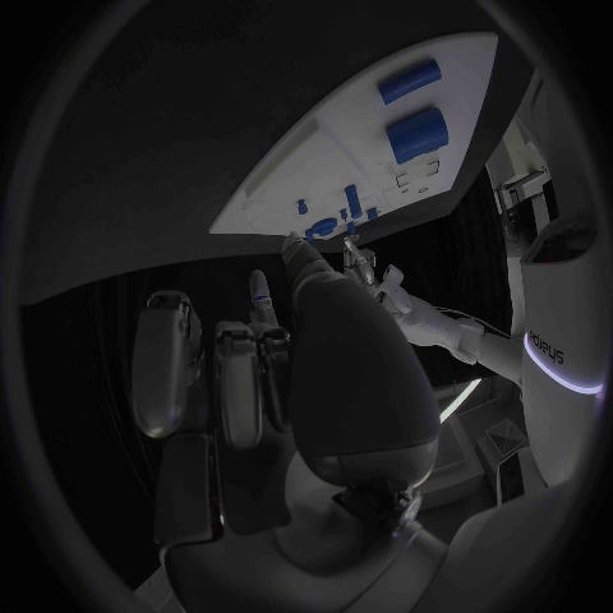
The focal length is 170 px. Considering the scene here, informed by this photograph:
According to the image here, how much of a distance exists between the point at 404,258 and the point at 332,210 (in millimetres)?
995

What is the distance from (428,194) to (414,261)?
0.90m

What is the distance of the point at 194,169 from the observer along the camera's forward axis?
0.438 ft

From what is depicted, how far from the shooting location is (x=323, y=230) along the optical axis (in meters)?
0.38

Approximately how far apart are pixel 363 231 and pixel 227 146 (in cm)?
54.2

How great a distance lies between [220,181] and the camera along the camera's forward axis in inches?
6.58

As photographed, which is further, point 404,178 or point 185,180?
point 404,178

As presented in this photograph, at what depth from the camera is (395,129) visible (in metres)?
0.12

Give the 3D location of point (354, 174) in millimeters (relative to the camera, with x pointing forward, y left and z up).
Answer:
(191, -68, 136)

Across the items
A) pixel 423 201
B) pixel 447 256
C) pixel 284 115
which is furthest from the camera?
pixel 447 256

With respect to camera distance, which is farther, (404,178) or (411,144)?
(404,178)

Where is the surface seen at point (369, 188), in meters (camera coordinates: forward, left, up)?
(0.261, -0.119, 0.165)

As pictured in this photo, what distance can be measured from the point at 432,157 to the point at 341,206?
186 mm

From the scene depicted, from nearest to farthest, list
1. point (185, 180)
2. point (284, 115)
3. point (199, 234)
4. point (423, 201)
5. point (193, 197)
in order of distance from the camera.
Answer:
point (284, 115) < point (185, 180) < point (193, 197) < point (199, 234) < point (423, 201)

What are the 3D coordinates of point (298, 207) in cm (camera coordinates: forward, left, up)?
(24.3, 0.6, 11.8)

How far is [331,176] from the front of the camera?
0.616 feet

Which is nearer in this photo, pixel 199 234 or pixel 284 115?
pixel 284 115

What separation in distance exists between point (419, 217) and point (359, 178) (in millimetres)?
500

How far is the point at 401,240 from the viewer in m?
1.06

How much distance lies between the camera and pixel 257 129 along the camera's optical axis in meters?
0.12

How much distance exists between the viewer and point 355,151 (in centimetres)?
16.6

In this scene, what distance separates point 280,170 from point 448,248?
1.42 m

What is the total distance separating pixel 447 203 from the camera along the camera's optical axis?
40.2cm
